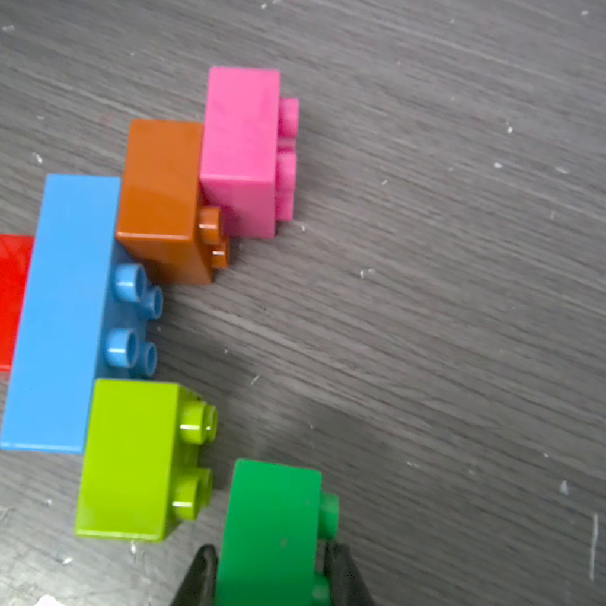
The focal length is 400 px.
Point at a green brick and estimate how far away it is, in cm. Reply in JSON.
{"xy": [270, 513], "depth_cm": 7.9}
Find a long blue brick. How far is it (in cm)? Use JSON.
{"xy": [63, 311], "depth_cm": 8.9}
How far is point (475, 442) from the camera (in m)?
0.115
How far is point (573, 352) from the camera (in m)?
0.120
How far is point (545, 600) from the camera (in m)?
0.107
